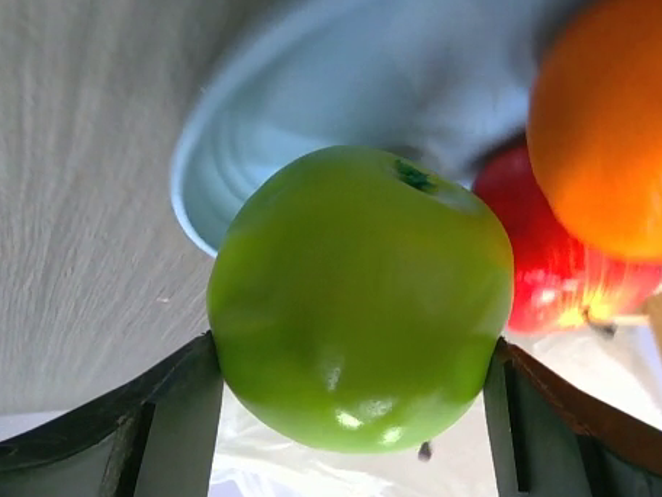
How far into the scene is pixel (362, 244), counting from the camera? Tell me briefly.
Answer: It's 0.114 metres away.
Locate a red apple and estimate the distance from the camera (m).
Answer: (558, 275), 0.195 metres
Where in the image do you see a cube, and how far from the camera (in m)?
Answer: This photo doesn't show any cube.
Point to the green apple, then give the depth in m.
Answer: (362, 318), 0.113 metres
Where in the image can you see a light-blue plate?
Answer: (383, 41)
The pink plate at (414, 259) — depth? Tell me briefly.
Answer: There isn't a pink plate in this view.
